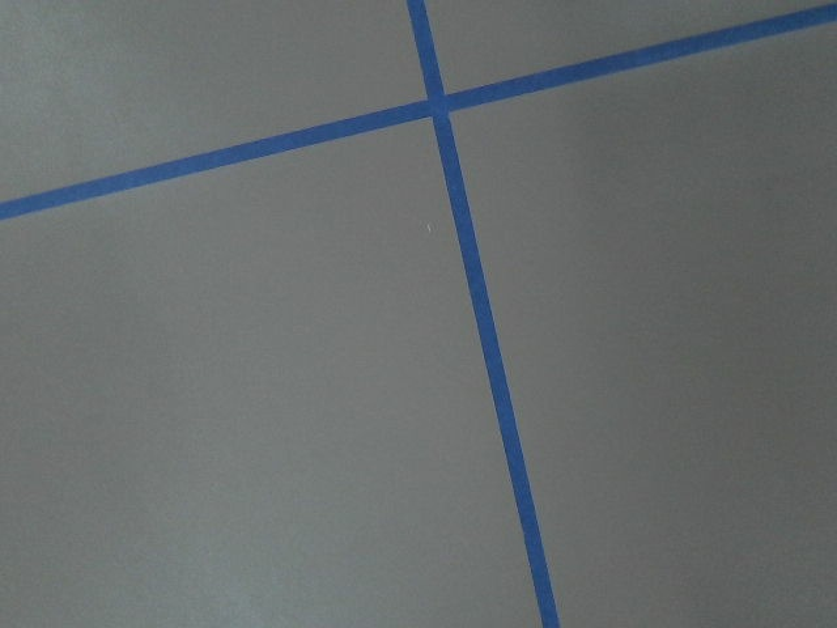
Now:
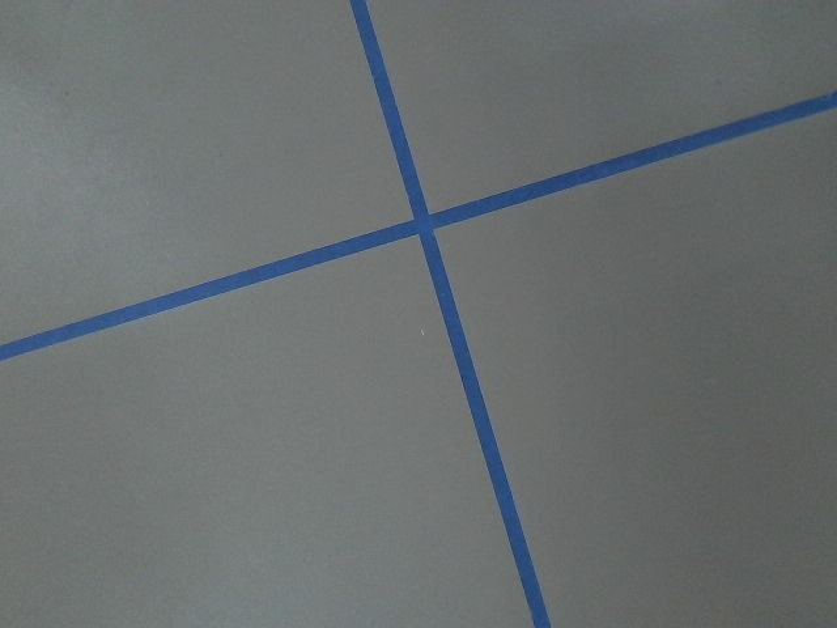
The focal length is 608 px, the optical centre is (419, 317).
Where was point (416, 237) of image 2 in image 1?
[429, 120]
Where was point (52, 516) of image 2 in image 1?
[12, 404]
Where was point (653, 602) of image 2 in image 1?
[652, 527]
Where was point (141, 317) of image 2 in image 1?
[115, 191]
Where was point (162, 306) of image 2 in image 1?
[139, 180]
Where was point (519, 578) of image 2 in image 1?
[515, 496]
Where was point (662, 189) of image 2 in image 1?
[706, 83]
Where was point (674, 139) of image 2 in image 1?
[724, 28]
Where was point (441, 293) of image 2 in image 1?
[452, 185]
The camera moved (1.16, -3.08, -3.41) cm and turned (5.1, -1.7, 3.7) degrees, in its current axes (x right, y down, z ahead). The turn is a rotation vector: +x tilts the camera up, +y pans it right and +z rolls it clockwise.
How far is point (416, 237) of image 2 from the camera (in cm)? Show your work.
In image 1: (429, 120)
Lens distortion: small
Corrected for the turn = (429, 120) rotated by (-5.1, 1.7, -3.7) degrees = (436, 177)
Parallax in y = 177 - 237 = -60 px
Pixels from centre = 177 - 317 = -140 px
Depth = (focal length * move down - pixels from centre * move ahead) / parallax = (608 * (-3.08) - (-140) * (-3.41)) / (-60) = (-1872.64 - 477.4) / (-60) = -2350.04 / (-60) = 39.2 cm
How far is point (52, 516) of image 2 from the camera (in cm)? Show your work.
In image 1: (12, 404)
Lens distortion: small
Corrected for the turn = (12, 404) rotated by (-5.1, 1.7, -3.7) degrees = (39, 484)
Parallax in y = 484 - 516 = -32 px
Pixels from centre = 484 - 317 = 167 px
Depth = (focal length * move down - pixels from centre * move ahead) / parallax = (608 * (-3.08) - 167 * (-3.41)) / (-32) = (-1872.64 - (-569.47)) / (-32) = -1303.17 / (-32) = 40.7 cm
